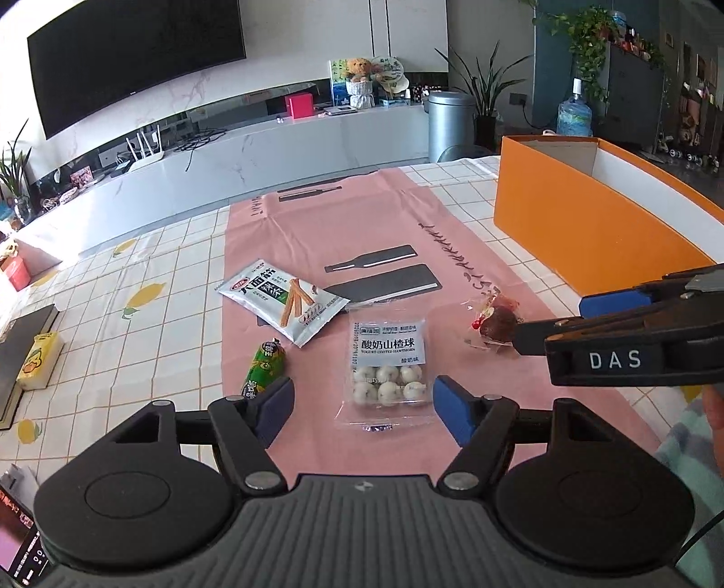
Operator: Along the camera's depth axis, how much farther is pixel (444, 122) than pixel (392, 312)?
Robot: approx. 1.19 meters
Operator: Which lies at a shorter distance from the camera: pixel (543, 504) or pixel (274, 187)?
Robot: pixel (543, 504)
Operator: Camera distance of pixel (106, 173)?
Robot: approx. 1.36 meters
Operator: Could you estimate how far pixel (502, 117) is from the camera?
Robot: approx. 1.84 meters
Operator: What distance separates pixel (253, 47) from the camera?
Robot: approx. 1.29 meters
Operator: Judging from the image, how far is pixel (253, 47) from pixel (444, 122)?
Robot: approx. 1.07 meters
